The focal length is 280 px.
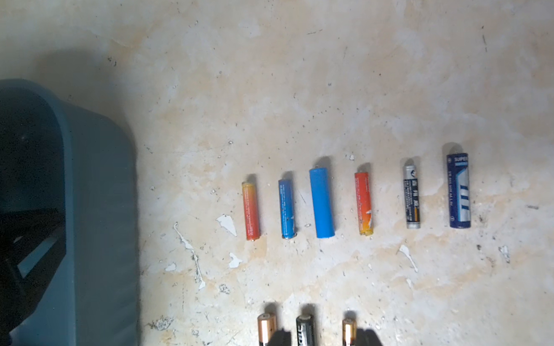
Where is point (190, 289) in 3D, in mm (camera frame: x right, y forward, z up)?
(-72, 247, -93)

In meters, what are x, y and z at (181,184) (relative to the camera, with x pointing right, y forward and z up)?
(-0.080, 0.254, -0.010)

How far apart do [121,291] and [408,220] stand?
0.749 ft

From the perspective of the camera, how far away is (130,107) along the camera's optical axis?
0.274m

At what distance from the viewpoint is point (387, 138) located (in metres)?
0.205

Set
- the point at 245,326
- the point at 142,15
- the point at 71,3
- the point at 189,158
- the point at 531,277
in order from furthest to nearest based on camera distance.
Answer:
the point at 71,3 > the point at 142,15 > the point at 189,158 > the point at 245,326 > the point at 531,277

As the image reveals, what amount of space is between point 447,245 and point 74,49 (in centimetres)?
36.4

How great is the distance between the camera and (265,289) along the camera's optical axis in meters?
0.227

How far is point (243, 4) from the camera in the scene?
0.807ft

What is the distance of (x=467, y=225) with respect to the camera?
0.175 m

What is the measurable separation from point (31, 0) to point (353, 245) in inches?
14.87

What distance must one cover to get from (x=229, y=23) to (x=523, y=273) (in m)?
0.285

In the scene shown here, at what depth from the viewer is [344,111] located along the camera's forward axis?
0.707ft

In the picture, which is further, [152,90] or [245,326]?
[152,90]

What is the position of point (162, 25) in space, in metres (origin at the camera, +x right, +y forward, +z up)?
(-0.098, 0.268, 0.121)

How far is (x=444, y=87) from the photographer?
0.195 meters

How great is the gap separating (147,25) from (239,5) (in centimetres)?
8.8

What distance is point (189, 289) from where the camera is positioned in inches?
9.74

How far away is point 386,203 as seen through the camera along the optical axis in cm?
20.2

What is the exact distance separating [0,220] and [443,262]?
31.5 centimetres

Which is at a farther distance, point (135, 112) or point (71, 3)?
point (71, 3)

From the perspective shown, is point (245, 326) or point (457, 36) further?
point (245, 326)

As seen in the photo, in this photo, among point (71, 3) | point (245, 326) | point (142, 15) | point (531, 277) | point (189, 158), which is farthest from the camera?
point (71, 3)
